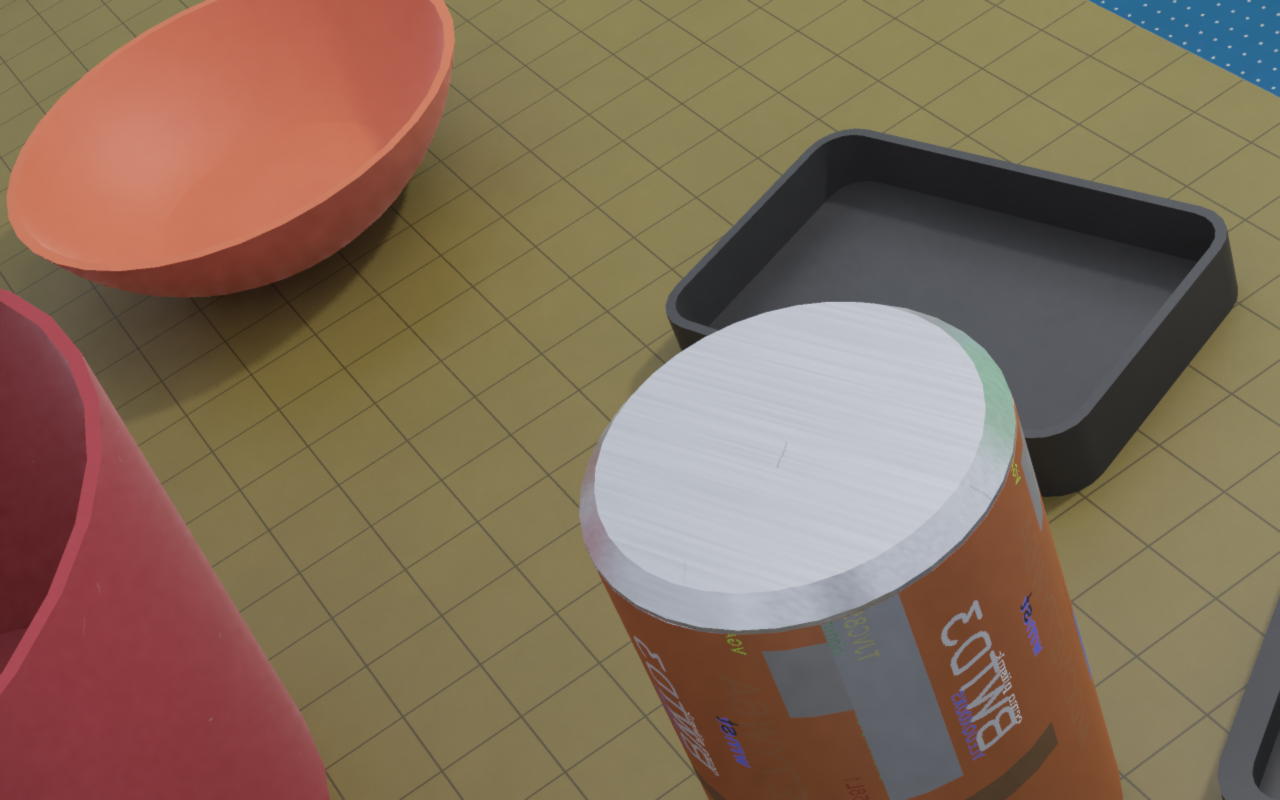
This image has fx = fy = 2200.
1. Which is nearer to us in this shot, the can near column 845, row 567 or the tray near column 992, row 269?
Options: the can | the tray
the can
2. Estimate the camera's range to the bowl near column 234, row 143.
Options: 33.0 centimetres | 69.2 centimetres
69.2 centimetres
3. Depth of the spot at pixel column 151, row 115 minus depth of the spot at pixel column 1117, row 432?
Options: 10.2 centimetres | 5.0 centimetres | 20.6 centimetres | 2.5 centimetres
20.6 centimetres
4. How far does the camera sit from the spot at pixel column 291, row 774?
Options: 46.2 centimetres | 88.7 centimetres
46.2 centimetres
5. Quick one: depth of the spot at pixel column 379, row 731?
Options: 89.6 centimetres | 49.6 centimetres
49.6 centimetres
